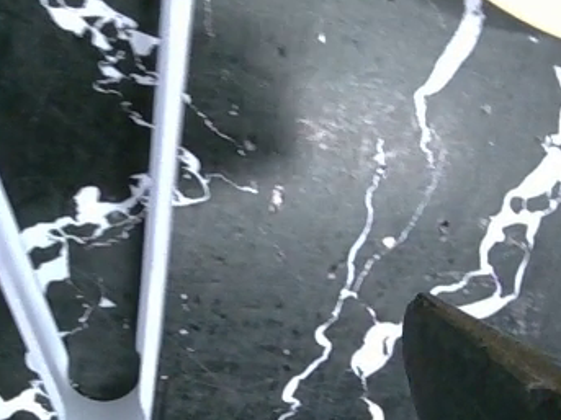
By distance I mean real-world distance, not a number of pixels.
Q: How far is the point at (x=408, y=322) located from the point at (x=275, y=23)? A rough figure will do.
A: 77 millimetres
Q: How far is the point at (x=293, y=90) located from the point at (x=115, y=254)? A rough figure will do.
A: 65 millimetres
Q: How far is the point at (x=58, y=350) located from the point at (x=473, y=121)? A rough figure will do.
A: 131 millimetres
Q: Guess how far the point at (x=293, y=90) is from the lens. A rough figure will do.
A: 182 millimetres
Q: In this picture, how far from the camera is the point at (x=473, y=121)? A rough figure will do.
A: 197 millimetres
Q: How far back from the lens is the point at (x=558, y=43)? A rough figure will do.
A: 192 millimetres
